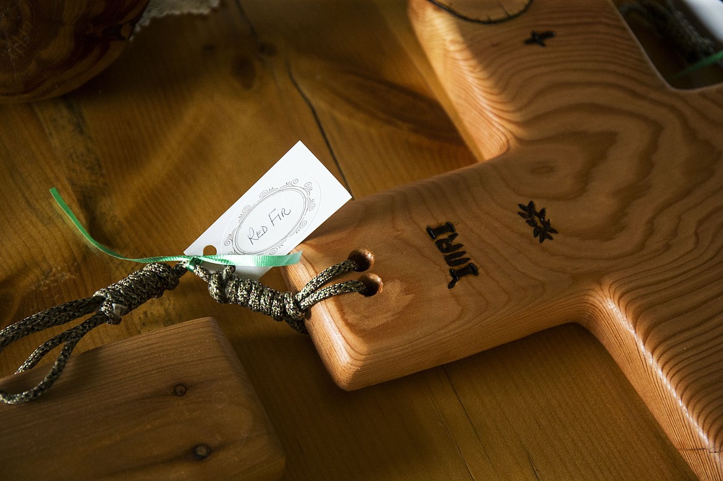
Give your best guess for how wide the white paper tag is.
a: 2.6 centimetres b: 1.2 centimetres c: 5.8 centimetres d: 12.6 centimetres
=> a: 2.6 centimetres
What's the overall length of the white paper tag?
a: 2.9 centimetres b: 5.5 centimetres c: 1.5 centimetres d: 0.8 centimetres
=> b: 5.5 centimetres
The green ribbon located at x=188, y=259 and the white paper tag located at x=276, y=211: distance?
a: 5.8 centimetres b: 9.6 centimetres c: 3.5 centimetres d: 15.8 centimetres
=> c: 3.5 centimetres
